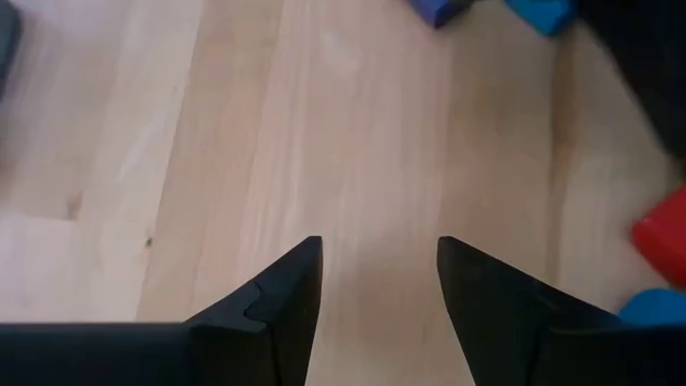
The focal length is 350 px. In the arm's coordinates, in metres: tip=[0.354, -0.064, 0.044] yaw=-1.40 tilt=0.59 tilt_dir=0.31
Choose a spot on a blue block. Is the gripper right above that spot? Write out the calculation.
Blue block: pixel (549, 15)
Spot straight below the gripper: (378, 263)
Error right in the image ≈ 0.081 m
Error up in the image ≈ 0.111 m
Image right, in the arm's axes = (cos(yaw), sin(yaw)) = (cos(-1.40), sin(-1.40)) = (0.170, -0.985)
Image up, in the arm's axes = (-sin(yaw), cos(yaw)) = (0.985, 0.170)
Move = error right × image right + error up × image up = 0.081 × (0.170, -0.985) + 0.111 × (0.985, 0.170) = (0.123, -0.061) m
Target = tip + move = (0.354, -0.064) + (0.123, -0.061) = (0.477, -0.125) m
Distance to move = √(0.123² + (-0.061)²) = 0.137 m
Lined up (within 0.02 m)? 0.137 ≥ 0.02, so no
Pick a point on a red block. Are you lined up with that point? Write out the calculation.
Red block: pixel (658, 232)
Spot straight below the gripper: (378, 263)
Error right in the image ≈ 0.104 m
Error up in the image ≈ 0.009 m
Image right, in the arm's axes = (cos(yaw), sin(yaw)) = (cos(-1.40), sin(-1.40)) = (0.170, -0.985)
Image up, in the arm's axes = (-sin(yaw), cos(yaw)) = (0.985, 0.170)
Move = error right × image right + error up × image up = 0.104 × (0.170, -0.985) + 0.009 × (0.985, 0.170) = (0.027, -0.101) m
Target = tip + move = (0.354, -0.064) + (0.027, -0.101) = (0.381, -0.165) m
Distance to move = √(0.027² + (-0.101)²) = 0.105 m
Lined up (within 0.02 m)? 0.105 ≥ 0.02, so no
